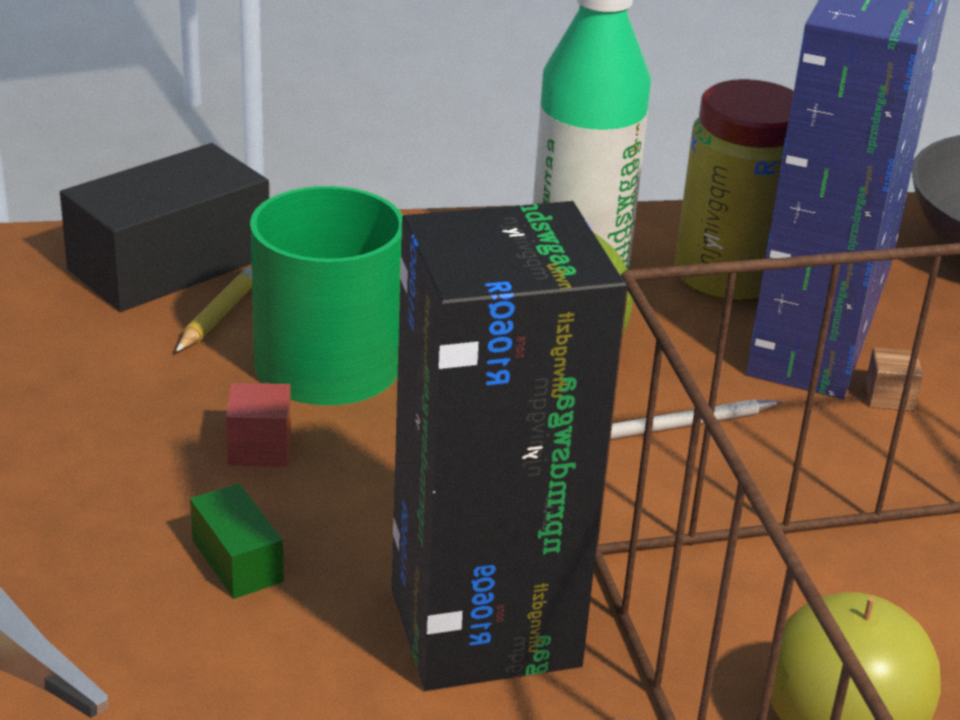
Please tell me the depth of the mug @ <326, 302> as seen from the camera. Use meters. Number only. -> 0.849
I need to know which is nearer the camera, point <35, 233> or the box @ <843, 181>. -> box @ <843, 181>
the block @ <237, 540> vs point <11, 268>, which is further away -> point <11, 268>
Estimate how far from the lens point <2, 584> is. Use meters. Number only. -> 0.758
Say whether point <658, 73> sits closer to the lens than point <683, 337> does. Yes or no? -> no
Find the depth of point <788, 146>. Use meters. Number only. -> 0.848
